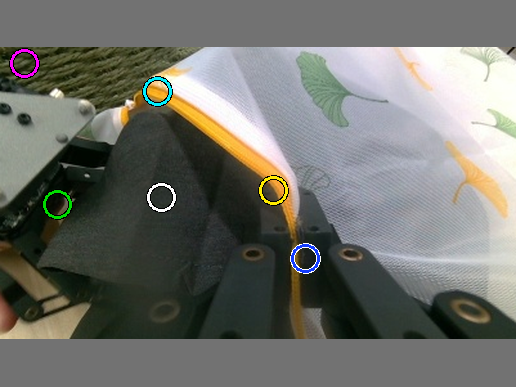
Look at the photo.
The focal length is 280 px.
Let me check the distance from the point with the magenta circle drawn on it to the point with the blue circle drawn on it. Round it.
Estimated: 24 cm.
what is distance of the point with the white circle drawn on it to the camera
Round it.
I'd estimate 10 cm.
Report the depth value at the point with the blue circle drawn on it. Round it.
Close to 8 cm.
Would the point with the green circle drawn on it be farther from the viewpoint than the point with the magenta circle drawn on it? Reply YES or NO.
NO
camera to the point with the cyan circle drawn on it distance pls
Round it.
Maybe 10 cm.
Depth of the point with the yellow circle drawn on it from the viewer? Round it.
10 cm.
